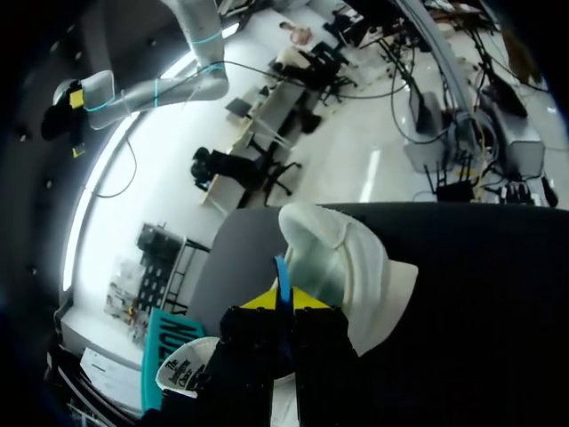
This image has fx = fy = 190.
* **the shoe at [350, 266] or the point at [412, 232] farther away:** the point at [412, 232]
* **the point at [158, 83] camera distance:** 35.1 cm
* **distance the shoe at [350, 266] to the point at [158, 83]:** 64.8 cm
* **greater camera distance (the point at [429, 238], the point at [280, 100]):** the point at [280, 100]
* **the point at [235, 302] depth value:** 36.1 cm
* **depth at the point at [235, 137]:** 300.1 cm
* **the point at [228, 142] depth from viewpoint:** 295.0 cm
